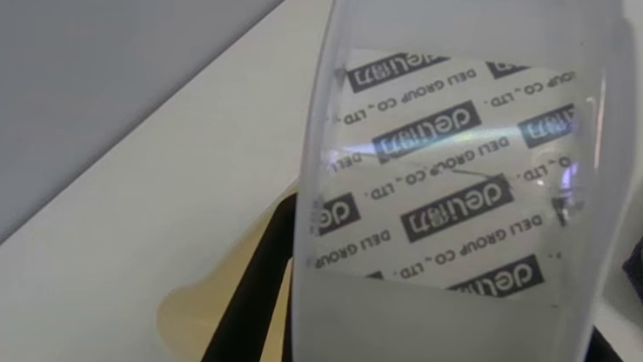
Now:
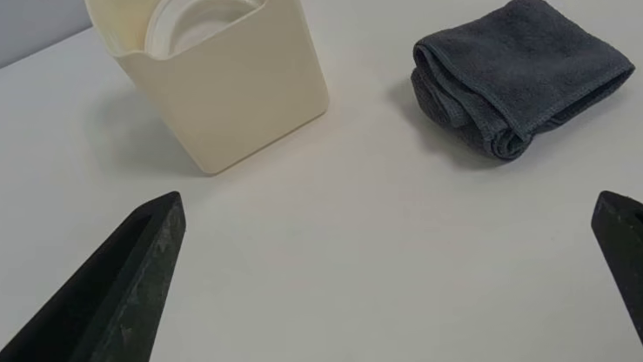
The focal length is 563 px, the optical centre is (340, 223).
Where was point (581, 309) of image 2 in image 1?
out of view
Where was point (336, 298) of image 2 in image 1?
out of view
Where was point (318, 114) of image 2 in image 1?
hidden
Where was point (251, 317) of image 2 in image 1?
out of view
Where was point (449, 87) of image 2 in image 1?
out of view
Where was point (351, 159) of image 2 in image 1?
out of view
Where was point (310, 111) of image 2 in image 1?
hidden
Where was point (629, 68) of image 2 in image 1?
out of view
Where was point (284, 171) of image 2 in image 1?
out of view
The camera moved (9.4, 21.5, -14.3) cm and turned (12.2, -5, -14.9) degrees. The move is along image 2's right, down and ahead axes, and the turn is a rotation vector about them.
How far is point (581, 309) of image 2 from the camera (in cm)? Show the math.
In image 1: out of view, so can't triangulate
Estimated depth ≈ 30.2 cm
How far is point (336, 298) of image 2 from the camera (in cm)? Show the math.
In image 1: out of view, so can't triangulate
Estimated depth ≈ 34.0 cm
